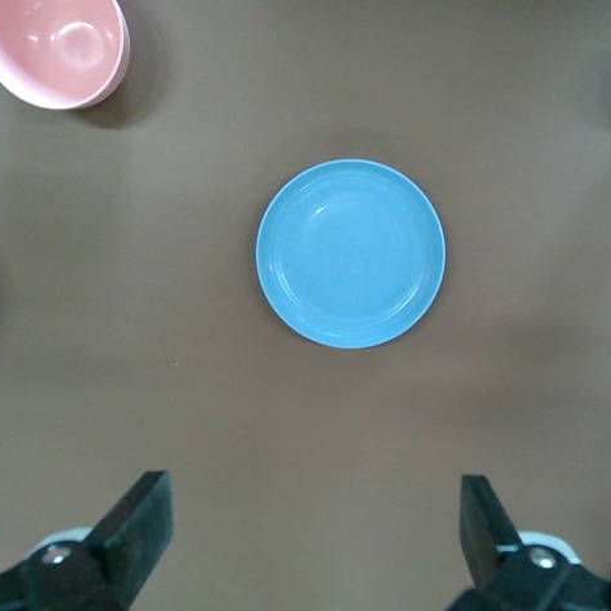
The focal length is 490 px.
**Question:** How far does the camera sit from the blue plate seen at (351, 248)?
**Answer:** Approximately 0.534 meters

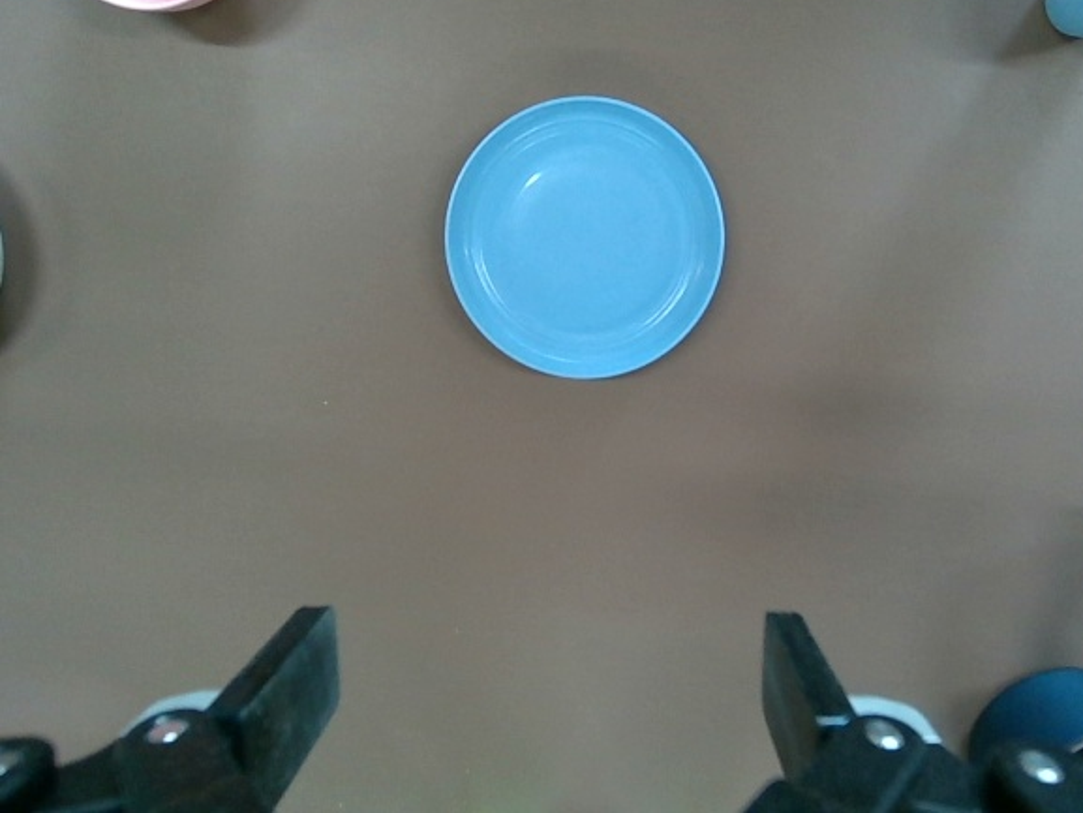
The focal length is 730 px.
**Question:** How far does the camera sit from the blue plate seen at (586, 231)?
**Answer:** Approximately 0.533 meters

